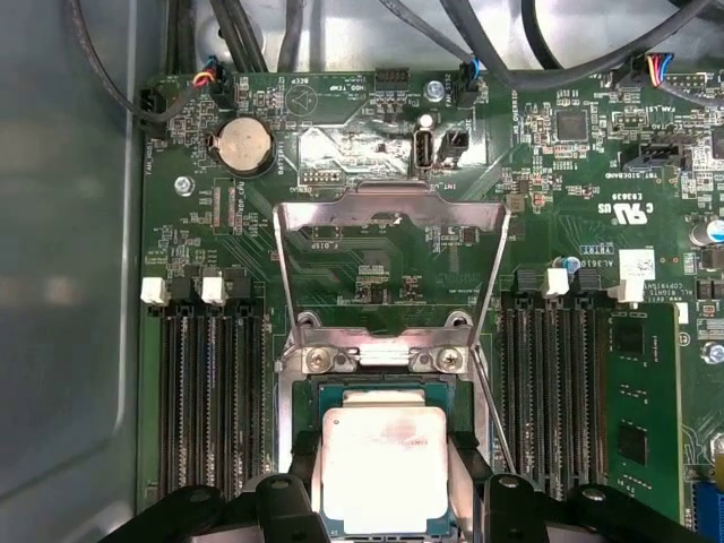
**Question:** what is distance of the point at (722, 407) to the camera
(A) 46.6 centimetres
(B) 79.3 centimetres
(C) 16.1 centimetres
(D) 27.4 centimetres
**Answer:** C

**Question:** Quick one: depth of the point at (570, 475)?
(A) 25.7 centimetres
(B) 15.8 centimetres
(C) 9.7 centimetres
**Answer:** B

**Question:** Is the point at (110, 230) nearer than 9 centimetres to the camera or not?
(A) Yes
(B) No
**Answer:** B

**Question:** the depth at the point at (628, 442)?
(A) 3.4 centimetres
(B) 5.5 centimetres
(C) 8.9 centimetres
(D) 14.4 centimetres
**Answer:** D

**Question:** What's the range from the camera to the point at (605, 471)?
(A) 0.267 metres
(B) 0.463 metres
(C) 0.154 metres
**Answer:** C

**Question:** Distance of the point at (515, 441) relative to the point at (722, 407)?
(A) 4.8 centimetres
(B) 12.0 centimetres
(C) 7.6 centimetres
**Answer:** C

